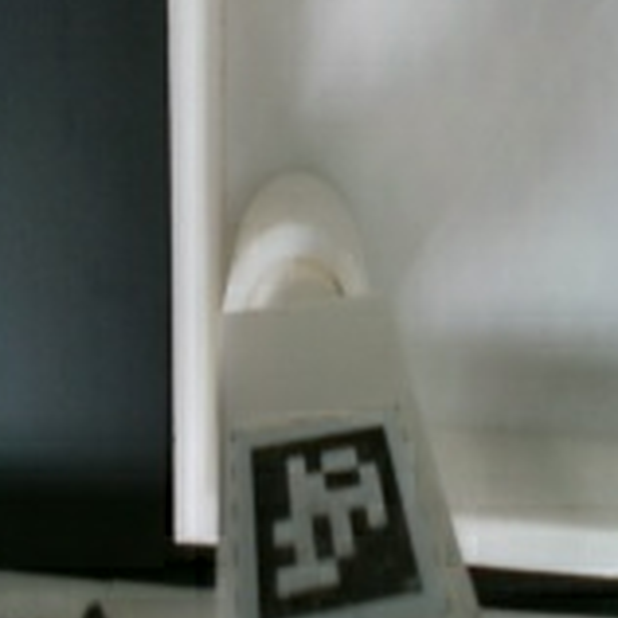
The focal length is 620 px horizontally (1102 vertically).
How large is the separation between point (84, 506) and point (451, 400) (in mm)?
98

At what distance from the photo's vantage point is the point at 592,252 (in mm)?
152

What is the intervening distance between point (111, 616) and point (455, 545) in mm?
112

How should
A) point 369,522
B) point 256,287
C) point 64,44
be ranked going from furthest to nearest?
1. point 64,44
2. point 256,287
3. point 369,522

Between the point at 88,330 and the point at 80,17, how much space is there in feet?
0.140

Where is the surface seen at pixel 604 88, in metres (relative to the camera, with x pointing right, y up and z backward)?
(0.069, 0.029, -0.144)

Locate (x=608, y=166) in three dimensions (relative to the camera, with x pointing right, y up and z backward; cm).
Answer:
(7.2, 1.9, -14.8)

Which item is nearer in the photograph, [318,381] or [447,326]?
[318,381]

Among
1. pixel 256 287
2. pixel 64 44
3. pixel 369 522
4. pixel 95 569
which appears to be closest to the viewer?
pixel 369 522

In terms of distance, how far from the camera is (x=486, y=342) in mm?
156

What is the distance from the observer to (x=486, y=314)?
155mm

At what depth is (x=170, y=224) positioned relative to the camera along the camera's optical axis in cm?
15.2

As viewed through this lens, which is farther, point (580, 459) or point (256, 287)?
point (580, 459)

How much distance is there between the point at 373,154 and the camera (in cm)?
14.7

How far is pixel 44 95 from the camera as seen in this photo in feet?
0.479

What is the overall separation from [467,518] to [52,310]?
104mm

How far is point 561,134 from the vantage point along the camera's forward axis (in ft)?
0.480

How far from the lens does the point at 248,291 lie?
0.124 m

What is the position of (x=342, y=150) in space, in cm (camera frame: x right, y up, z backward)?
(0.8, 2.1, -14.7)

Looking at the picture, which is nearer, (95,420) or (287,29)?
(287,29)

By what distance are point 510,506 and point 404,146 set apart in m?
0.053

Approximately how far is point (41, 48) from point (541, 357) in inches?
5.03

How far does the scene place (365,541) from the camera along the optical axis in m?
0.080
